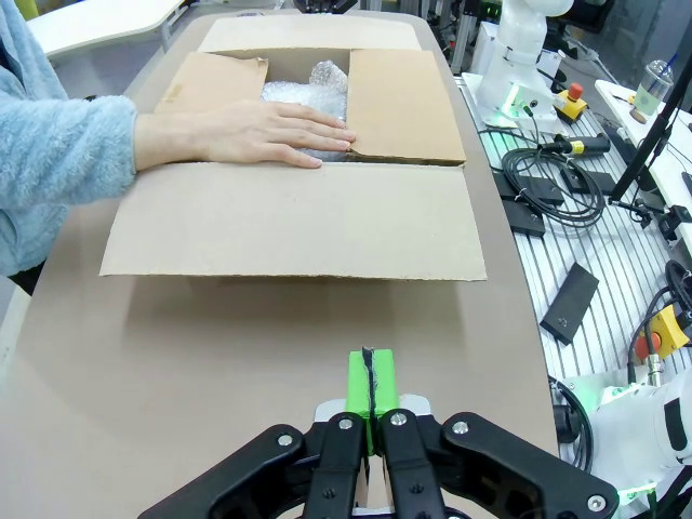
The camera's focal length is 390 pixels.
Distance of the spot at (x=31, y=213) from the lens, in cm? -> 44.5cm.
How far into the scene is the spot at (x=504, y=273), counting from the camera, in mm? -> The camera is 428mm from the spot at (x=504, y=273).
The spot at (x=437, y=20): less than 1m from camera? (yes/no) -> No.
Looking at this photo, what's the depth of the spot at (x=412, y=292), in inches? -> Roughly 16.1in from the viewpoint.
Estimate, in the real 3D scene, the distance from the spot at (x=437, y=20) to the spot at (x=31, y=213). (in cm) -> Roughly 313.3cm in a straight line.
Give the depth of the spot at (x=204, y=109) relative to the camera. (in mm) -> Approximately 421mm.
